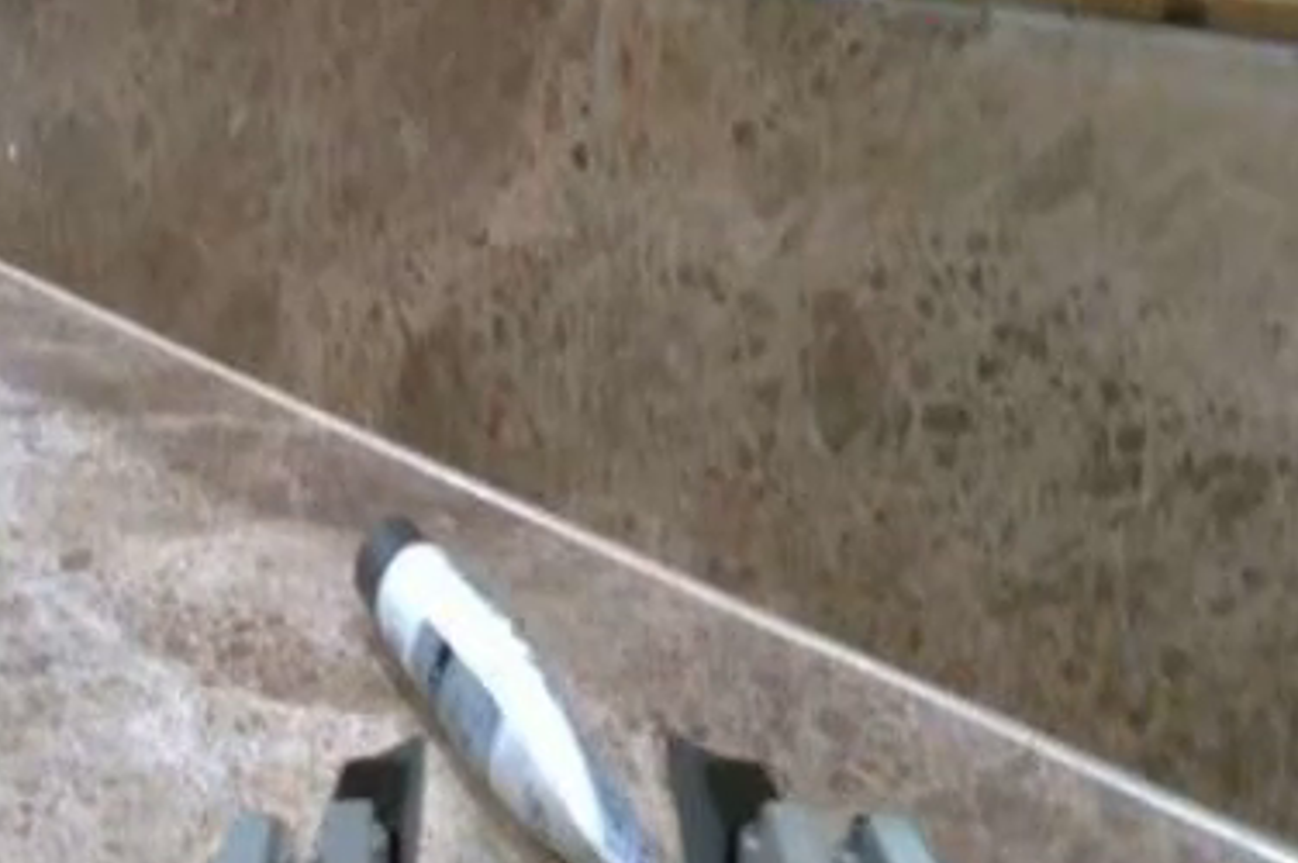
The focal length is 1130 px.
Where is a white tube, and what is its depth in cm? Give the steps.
Pixel: (495, 705)
Endpoints: (468, 772), (565, 700)
Span in the image = √((565 - 468)² + (772 - 700)²) = 121 px
Real span ≈ 2.6 cm
Distance = focal length × real span / span in the image = 1130 × 2.6 / 121 = 24.3 cm
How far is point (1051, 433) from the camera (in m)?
0.245
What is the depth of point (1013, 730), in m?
0.265
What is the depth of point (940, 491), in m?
0.263
